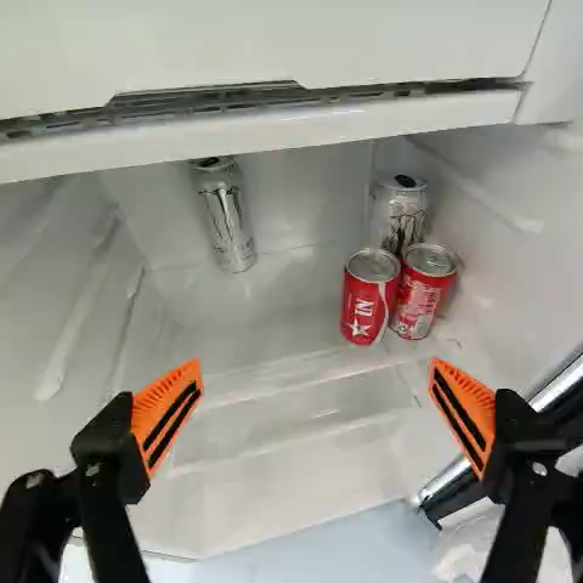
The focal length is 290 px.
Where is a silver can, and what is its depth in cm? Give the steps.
Position in the image: (216, 175)
Edge pixels: (205, 218), (245, 210)
Size in the image = √((245 − 205)² + (218 − 210)²) = 41 px
True size ≈ 5.2 cm
Distance from the camera = focal length × true size / size in the image = 290 × 5.2 / 41 = 36.8 cm
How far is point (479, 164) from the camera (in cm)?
25.7
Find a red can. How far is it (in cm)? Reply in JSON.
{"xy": [372, 270], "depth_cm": 28.5}
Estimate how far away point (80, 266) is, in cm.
29.8
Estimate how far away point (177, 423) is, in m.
0.153
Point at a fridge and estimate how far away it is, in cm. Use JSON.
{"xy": [75, 284], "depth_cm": 28.6}
